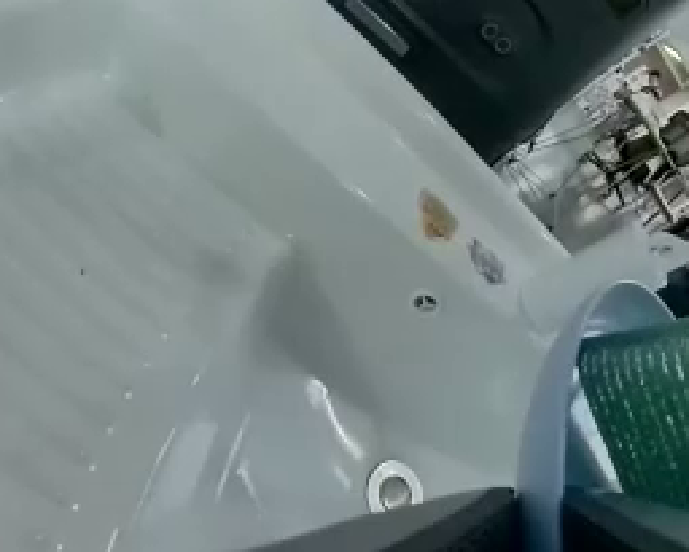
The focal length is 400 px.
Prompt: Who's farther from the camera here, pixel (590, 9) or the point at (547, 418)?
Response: Looks like pixel (590, 9).

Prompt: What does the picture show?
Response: A tilted view into a white sink with a ridged draining area, a round drain and an overflow hole, with a green item and a pale curved object at the lower right and a cluttered room behind.

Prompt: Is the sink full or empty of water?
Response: The sink looks empty of water.

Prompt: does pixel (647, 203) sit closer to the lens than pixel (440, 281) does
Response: No.

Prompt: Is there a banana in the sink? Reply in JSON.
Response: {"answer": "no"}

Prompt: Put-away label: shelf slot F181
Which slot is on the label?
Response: Slot F181

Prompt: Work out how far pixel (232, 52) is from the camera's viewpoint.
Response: Close to 248 millimeters.

